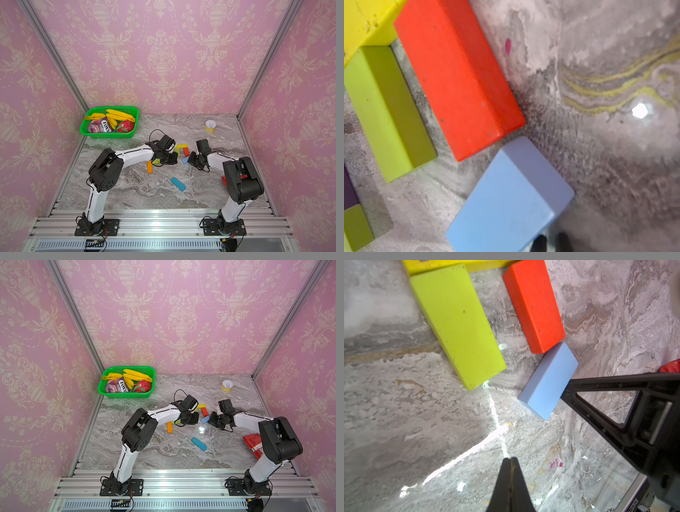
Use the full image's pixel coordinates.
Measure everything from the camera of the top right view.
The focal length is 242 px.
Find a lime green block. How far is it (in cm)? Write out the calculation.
Location: (387, 113)
Endpoints: (360, 48), (412, 170)
Apparent size = √((412 - 360)² + (170 - 48)²) = 133 px
Physical size ≈ 6.0 cm
Distance = focal length · physical size / apparent size = 242 · 6.0 / 133 = 10.9 cm
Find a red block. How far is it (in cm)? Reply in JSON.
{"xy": [453, 63], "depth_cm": 8.5}
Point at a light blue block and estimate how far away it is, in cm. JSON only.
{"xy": [509, 205], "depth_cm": 8.6}
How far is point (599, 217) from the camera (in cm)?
8.7
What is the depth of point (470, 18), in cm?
9.0
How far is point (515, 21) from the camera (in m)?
0.087
